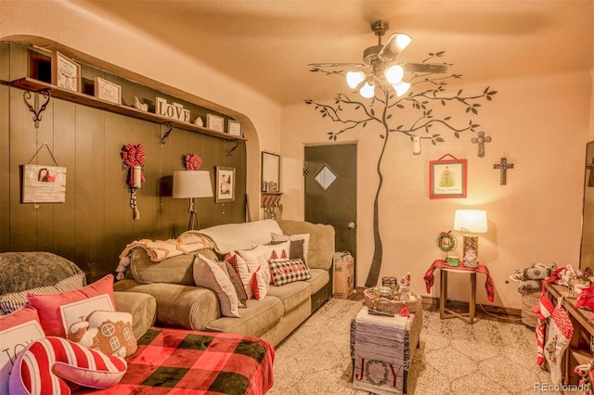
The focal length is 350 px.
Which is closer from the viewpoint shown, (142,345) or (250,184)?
(142,345)

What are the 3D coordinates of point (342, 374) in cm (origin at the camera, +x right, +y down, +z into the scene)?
(34, 131, 259)

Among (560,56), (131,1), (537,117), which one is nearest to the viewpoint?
(131,1)

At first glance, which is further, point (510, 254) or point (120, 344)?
point (510, 254)

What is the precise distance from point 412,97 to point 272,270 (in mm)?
2745

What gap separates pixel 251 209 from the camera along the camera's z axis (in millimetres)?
4535

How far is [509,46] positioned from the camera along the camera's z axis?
295cm

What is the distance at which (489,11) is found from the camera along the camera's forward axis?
236 cm

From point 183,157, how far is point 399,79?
2.18 metres

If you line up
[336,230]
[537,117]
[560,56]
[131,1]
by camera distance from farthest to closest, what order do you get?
[336,230]
[537,117]
[560,56]
[131,1]

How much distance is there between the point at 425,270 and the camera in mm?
4305

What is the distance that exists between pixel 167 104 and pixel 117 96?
560mm

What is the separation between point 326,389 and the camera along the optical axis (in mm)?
2393

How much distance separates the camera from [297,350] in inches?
116

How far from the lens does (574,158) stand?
370cm

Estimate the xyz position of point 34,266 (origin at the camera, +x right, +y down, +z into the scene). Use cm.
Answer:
(-150, 40, 200)

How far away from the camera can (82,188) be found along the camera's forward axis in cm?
252

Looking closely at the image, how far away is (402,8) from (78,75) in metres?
2.19

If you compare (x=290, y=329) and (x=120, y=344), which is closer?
(x=120, y=344)

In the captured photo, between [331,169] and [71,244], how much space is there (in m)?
3.23

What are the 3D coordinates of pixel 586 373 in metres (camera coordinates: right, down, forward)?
(1.52, 0.93, 1.84)

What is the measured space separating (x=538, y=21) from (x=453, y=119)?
171 centimetres

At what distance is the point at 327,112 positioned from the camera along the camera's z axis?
479cm
